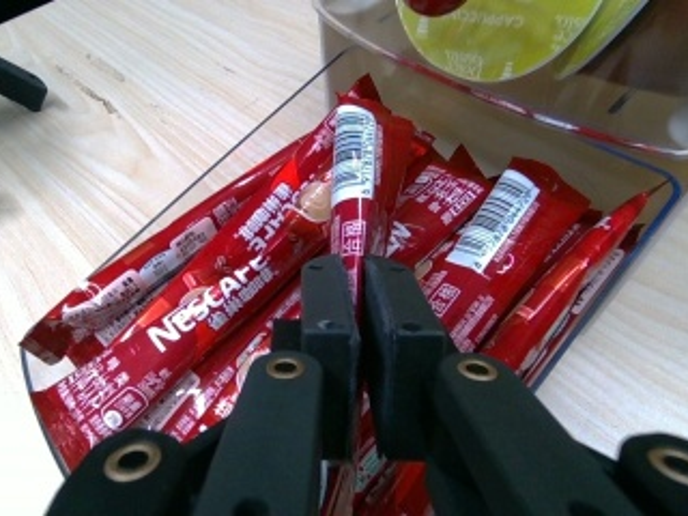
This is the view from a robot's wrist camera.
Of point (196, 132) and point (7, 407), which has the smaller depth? Point (7, 407).
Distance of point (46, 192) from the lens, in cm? 26.2 cm.
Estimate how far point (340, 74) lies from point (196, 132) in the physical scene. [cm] 14.4 cm.
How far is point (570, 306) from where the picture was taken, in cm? 12.5 cm.
